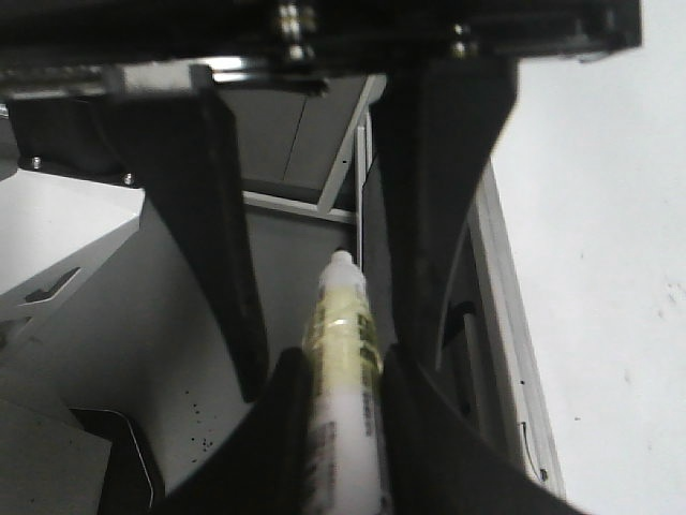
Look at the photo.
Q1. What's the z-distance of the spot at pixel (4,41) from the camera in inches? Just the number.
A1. 3.9

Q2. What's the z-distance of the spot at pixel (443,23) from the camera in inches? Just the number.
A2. 4.2

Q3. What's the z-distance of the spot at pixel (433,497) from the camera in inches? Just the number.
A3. 2.5

